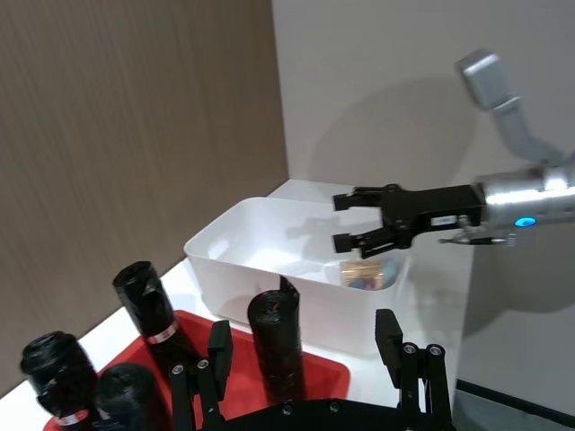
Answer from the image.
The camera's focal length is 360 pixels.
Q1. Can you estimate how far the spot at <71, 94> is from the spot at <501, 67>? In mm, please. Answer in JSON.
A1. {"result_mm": 494}

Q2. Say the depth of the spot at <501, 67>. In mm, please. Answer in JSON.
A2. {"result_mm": 274}

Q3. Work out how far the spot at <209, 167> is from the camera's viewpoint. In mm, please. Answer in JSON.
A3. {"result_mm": 720}

